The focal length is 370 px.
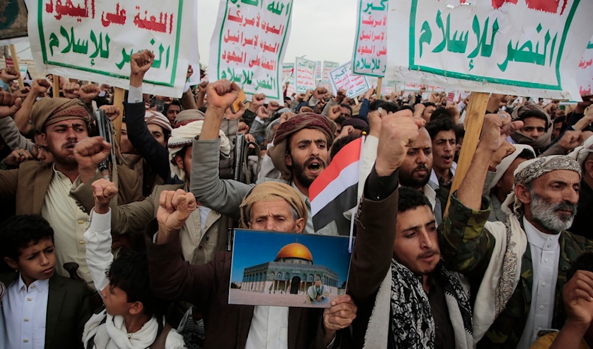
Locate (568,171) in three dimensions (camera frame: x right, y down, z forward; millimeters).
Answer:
(1576, -15, 2160)

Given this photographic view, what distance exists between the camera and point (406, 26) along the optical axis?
235 centimetres

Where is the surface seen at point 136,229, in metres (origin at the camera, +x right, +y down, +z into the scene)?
(-1.03, 0.35, 2.41)

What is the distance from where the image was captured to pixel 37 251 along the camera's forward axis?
2.17m

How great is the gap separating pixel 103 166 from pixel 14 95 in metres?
0.91

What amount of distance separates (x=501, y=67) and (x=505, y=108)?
746 centimetres

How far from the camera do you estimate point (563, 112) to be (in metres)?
7.77

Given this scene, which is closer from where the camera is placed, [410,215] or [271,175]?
[410,215]

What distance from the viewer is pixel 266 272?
1.56m

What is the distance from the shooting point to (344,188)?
1.66m

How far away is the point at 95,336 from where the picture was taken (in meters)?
2.03

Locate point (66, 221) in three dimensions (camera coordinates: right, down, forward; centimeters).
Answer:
(-146, 29, 237)

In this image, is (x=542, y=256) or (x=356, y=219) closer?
(x=356, y=219)

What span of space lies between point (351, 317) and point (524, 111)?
13.4ft

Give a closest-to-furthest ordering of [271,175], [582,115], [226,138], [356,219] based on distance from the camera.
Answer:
[356,219], [226,138], [271,175], [582,115]

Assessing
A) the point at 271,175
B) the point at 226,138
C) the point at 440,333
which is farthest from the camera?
the point at 271,175

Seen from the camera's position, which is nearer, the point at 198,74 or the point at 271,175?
the point at 271,175

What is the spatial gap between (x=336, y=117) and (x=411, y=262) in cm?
448

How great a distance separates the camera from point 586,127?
4.52 meters

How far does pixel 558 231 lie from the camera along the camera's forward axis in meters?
2.10

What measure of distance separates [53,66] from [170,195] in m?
1.92

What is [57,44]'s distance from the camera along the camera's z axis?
110 inches

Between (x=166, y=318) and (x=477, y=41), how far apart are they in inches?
105
